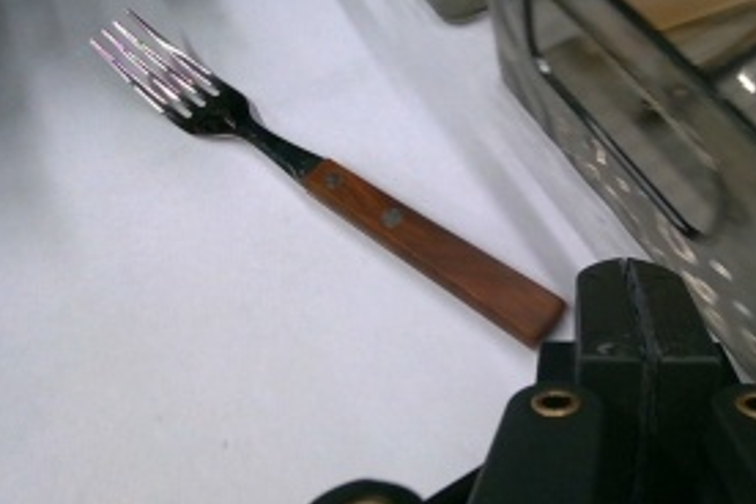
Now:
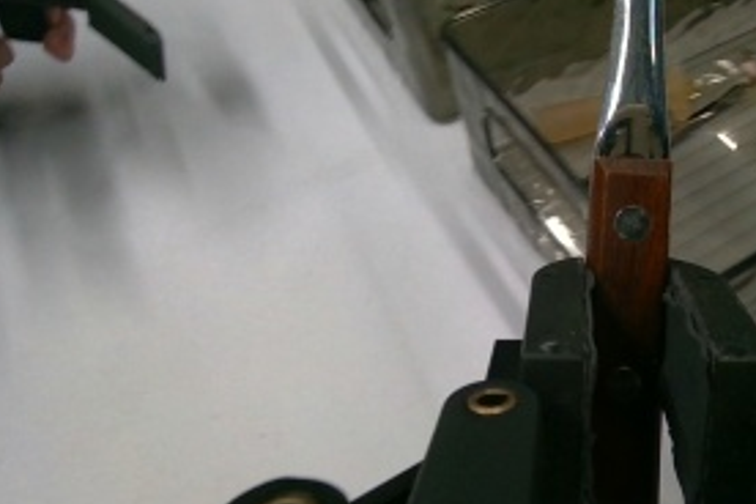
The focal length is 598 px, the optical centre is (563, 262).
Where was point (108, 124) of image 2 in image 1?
[23, 27]
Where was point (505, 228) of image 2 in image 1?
[547, 159]
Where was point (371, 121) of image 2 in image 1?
[365, 21]
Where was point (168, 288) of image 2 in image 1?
[101, 241]
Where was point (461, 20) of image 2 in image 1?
out of view
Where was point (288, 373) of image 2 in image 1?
[262, 357]
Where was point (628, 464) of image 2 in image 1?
on the gripper
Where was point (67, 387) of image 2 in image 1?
out of view
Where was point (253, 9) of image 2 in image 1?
out of view
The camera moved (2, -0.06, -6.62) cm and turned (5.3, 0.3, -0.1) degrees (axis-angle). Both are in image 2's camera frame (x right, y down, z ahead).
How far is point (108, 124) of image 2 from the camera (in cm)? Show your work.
In image 1: (23, 27)
Lens distortion: small
With the camera's turn undone = (23, 27) rotated by (-5.3, -0.3, 0.1) degrees = (35, 87)
Parallax in x = 35 - 108 = -73 px
Pixels from centre = 35 - 563 = -528 px
Depth = (focal length * move right - pixels from centre * move ahead) / parallax = (598 * 2 - (-528) * (-6.62)) / (-73) = (1196 - 3495.36) / (-73) = -2299.36 / (-73) = 31.5 cm
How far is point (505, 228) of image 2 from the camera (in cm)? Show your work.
In image 1: (547, 159)
Lens distortion: small
With the camera's turn undone = (547, 159) rotated by (-5.3, -0.3, 0.1) degrees = (544, 215)
Parallax in x = 544 - 505 = 39 px
Pixels from centre = 544 - 563 = -19 px
Depth = (focal length * move right - pixels from centre * move ahead) / parallax = (598 * 2 - (-19) * (-6.62)) / 39 = (1196 - 125.78) / 39 = 1070.22 / 39 = 27.4 cm
